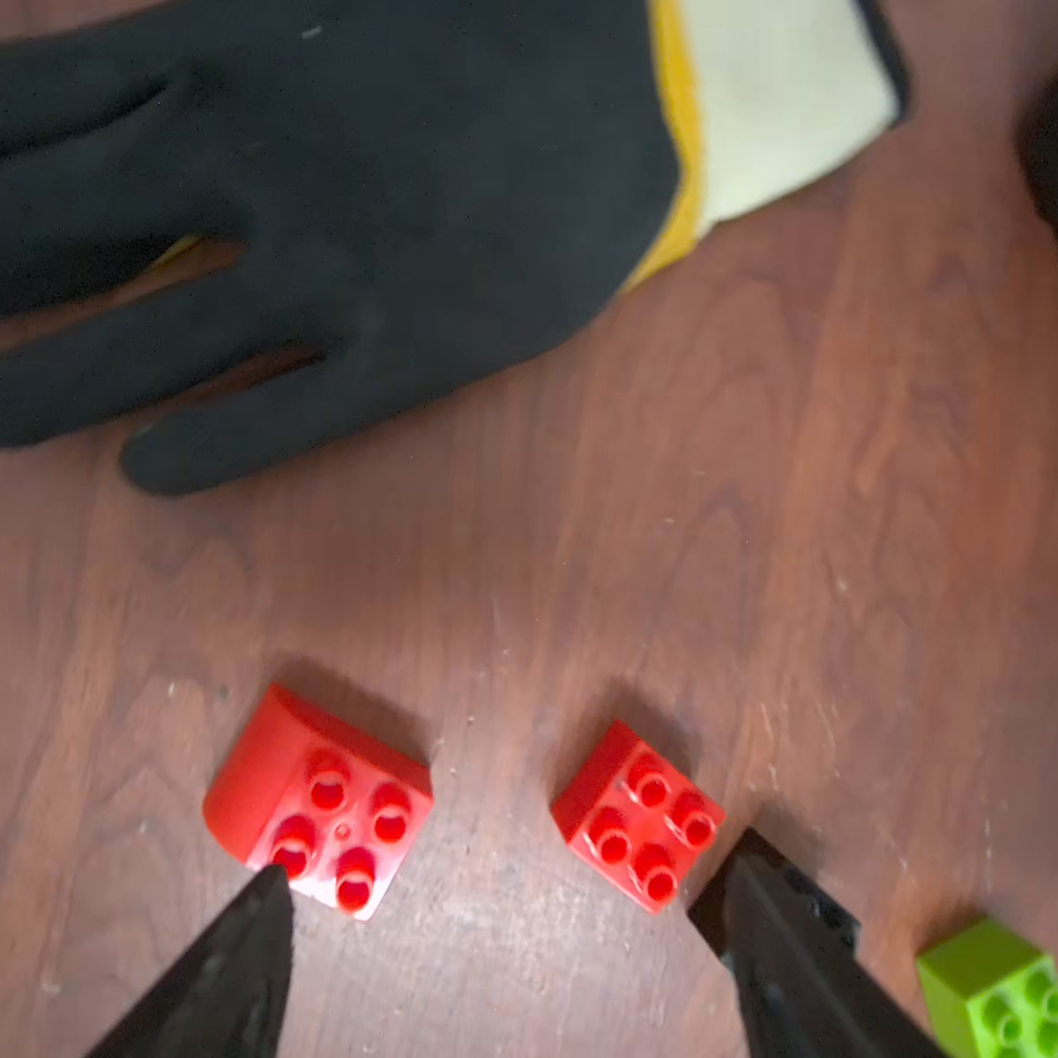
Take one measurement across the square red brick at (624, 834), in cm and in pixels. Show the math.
True span ≈ 3.1 cm
Edge pixels: (596, 869), (677, 771)
Span in the image = √((677 - 596)² + (869 - 771)²) = 127 px
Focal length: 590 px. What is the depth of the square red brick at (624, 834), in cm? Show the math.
Distance = focal length × true span / span in the image = 590 × 3.1 / 127 = 14.4 cm
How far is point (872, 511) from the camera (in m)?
0.186
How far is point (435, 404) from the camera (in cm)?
15.9
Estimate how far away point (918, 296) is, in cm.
18.5
